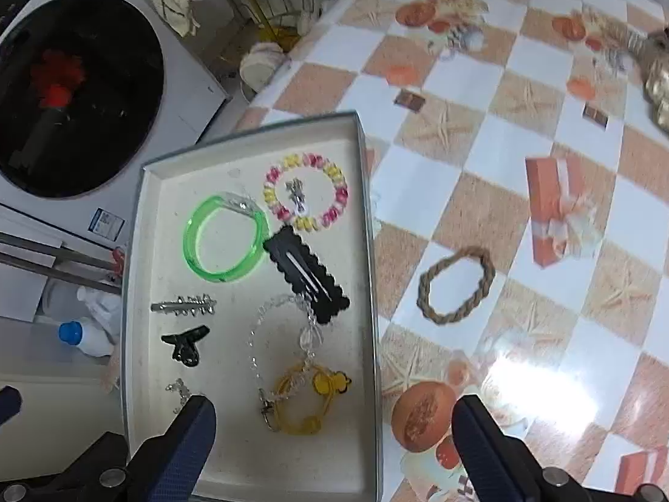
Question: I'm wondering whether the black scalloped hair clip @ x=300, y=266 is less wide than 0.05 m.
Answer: Yep.

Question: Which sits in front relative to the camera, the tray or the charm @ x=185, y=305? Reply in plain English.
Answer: Checking the tray against the charm @ x=185, y=305, the one with less depth is the tray.

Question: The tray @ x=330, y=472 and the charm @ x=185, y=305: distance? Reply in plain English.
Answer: Straight-line distance, the tray @ x=330, y=472 to the charm @ x=185, y=305: 0.177 m.

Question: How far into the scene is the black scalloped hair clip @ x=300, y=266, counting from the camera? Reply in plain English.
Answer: The black scalloped hair clip @ x=300, y=266 lies at roughly 0.277 m from the camera.

